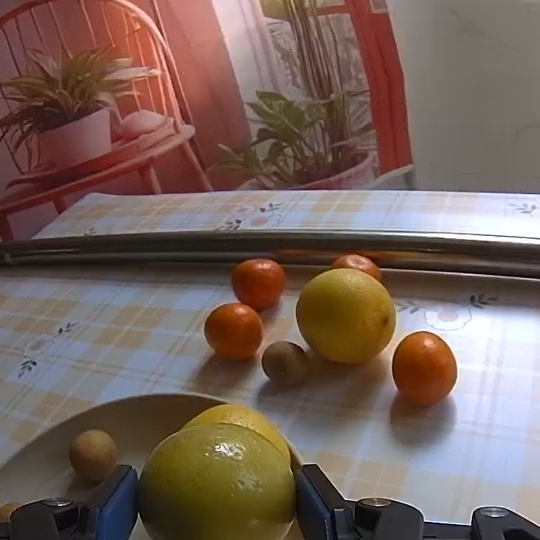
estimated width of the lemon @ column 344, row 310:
57 mm
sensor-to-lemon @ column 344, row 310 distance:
291 mm
